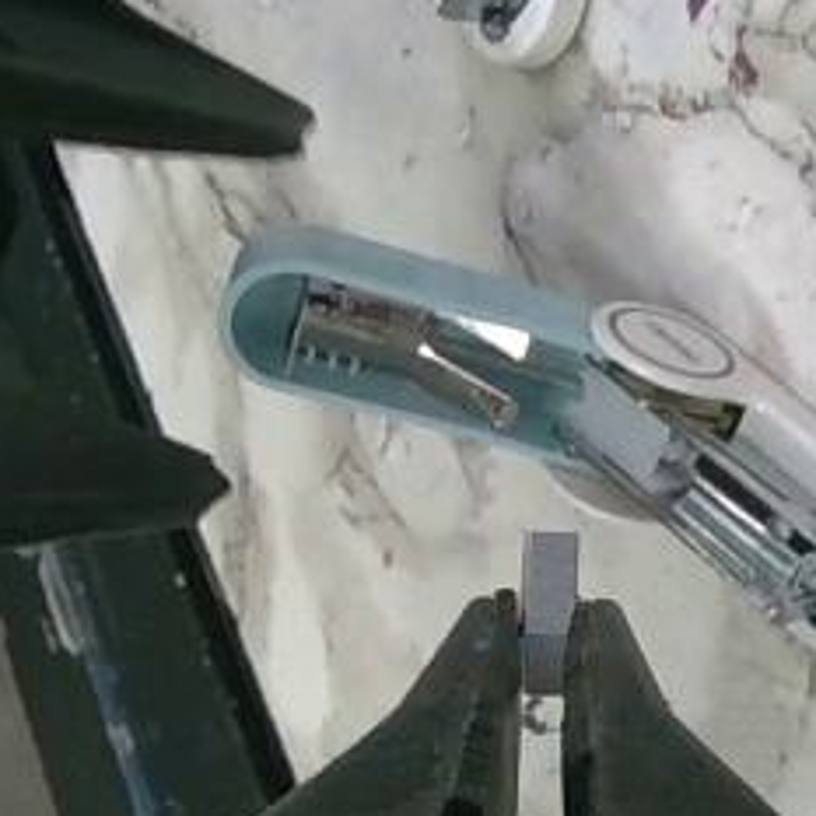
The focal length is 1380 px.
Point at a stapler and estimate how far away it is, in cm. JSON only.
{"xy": [628, 397], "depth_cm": 21.0}
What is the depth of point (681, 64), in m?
0.227
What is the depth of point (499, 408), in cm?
21.5
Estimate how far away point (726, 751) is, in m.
0.230
